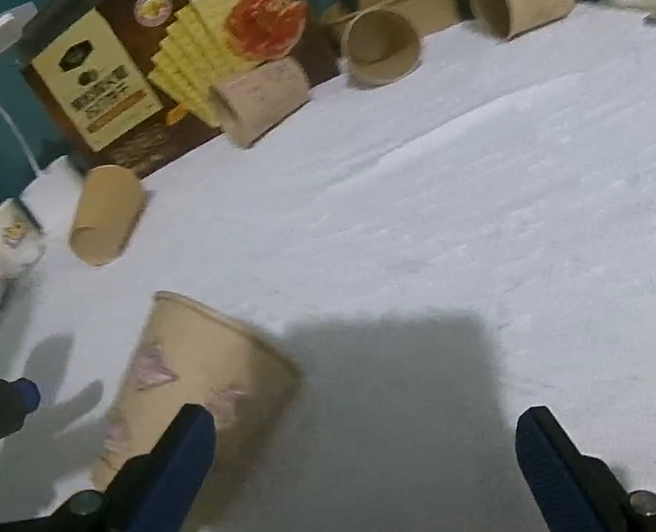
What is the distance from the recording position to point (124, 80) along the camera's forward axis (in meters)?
0.45

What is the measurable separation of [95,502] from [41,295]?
461 mm

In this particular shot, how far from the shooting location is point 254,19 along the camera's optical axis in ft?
1.39

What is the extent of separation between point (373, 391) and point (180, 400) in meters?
0.08

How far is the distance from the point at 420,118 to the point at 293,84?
0.16 metres

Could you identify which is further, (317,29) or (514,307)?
(317,29)

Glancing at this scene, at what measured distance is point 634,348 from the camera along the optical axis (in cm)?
14.1

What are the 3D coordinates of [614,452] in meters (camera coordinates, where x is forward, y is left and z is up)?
(0.121, -0.096, -0.063)

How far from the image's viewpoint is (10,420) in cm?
12.2

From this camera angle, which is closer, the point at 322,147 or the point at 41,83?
the point at 322,147

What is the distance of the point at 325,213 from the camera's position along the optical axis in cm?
29.1

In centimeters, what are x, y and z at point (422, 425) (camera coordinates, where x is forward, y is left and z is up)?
(16.5, -3.6, -6.1)

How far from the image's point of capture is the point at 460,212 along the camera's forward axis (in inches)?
9.29

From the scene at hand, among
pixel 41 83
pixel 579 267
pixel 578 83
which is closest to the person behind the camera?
pixel 579 267

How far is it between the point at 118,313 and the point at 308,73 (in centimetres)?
31.8

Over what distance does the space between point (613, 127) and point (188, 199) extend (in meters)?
0.36

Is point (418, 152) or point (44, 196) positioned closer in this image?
point (418, 152)

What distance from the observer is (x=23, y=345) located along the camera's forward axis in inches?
15.07

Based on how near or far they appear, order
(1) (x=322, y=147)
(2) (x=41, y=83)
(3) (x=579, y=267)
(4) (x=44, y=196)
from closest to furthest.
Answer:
(3) (x=579, y=267), (1) (x=322, y=147), (2) (x=41, y=83), (4) (x=44, y=196)

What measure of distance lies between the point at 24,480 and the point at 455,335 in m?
0.31

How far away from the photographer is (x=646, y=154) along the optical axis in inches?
7.83

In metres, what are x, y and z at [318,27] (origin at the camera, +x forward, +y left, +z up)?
(0.447, 0.014, 0.260)

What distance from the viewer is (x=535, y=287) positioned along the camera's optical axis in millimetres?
182
